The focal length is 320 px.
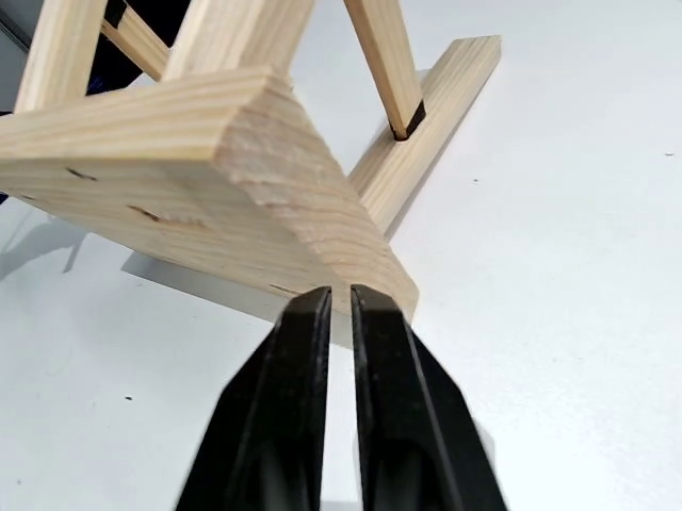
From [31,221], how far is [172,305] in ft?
1.121

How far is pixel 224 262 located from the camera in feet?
0.577

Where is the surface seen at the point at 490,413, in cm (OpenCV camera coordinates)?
(6.4, 5.9, 13.8)

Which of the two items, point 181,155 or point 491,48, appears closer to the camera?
point 181,155

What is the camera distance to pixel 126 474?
0.189 metres

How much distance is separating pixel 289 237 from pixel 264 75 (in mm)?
43

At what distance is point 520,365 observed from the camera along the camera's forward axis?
143mm

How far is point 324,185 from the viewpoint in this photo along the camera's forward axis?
10.1 centimetres

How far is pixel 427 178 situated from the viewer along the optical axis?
21.8 centimetres

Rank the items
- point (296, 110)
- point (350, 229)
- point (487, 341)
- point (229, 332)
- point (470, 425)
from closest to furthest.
point (470, 425)
point (296, 110)
point (350, 229)
point (487, 341)
point (229, 332)

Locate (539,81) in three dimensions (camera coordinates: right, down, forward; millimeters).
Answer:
(138, -134, 224)

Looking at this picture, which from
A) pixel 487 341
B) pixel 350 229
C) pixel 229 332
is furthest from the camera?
pixel 229 332

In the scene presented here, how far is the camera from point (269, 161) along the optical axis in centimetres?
8.2

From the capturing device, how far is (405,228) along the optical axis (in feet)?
0.671

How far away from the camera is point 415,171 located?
0.652 feet

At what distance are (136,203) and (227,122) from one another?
0.075m

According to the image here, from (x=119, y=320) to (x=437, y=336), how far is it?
0.247 meters

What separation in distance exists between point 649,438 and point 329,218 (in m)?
0.140

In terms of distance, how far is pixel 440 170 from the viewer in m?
0.217

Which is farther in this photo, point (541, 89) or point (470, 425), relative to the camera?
point (541, 89)

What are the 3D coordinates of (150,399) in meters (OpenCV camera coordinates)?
(-0.123, 0.081, 0.210)

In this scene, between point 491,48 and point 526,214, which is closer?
point 526,214
